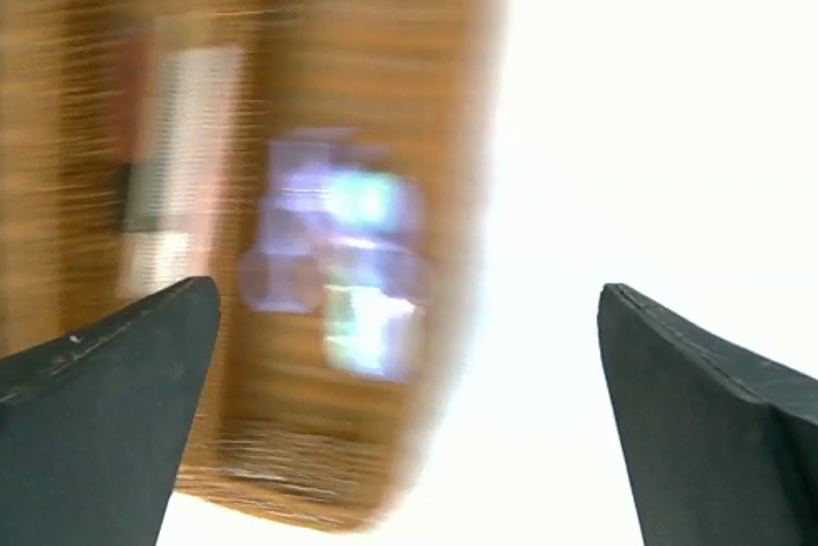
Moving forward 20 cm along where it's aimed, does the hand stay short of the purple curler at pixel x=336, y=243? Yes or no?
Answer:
no
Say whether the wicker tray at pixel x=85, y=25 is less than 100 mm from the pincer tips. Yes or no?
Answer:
no
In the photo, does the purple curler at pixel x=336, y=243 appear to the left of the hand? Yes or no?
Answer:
yes
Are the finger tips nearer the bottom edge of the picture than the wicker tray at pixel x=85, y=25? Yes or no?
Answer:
yes
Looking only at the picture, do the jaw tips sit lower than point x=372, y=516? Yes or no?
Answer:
no
